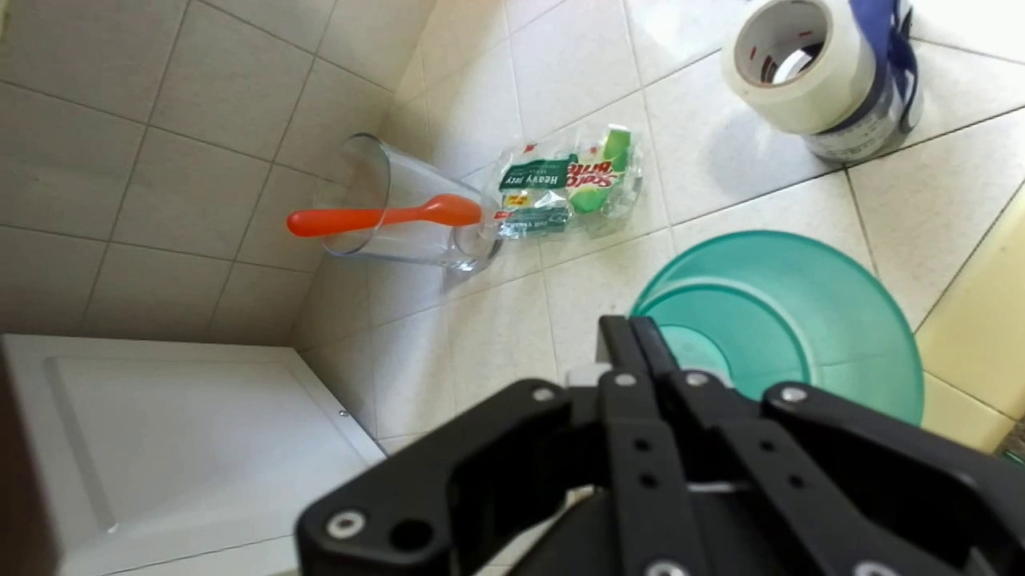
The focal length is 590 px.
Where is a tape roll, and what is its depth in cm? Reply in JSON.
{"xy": [820, 66], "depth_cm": 25.7}
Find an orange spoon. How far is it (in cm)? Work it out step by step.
Location: (450, 210)
Edges: (286, 221), (480, 207)
Size in the image = √((480 - 286)² + (221 - 207)²) = 195 px
True size ≈ 14.2 cm
Depth = focal length × true size / size in the image = 590 × 14.2 / 195 = 43.0 cm
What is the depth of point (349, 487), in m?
0.094
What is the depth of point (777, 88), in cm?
26.7
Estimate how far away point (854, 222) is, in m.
0.333
